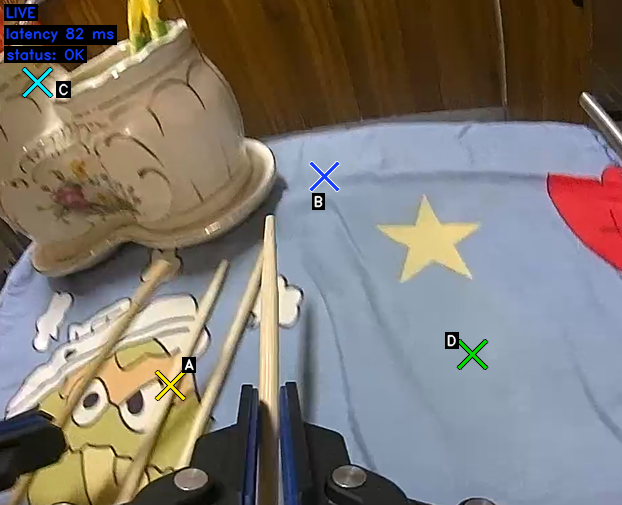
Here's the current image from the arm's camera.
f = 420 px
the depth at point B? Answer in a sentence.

In this image, the depth of point B is roughly 246 millimeters.

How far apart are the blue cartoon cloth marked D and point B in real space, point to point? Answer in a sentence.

The distance from the blue cartoon cloth marked D to point B is 138 millimeters.

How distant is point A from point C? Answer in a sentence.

A string stretched from point C to point A would measure 178 millimeters.

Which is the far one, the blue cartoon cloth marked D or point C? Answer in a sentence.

Looking at the blue cartoon cloth marked D and point C, the one further back is point C.

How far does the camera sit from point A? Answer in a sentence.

From where the picture was taken, point A is about 177 millimeters away.

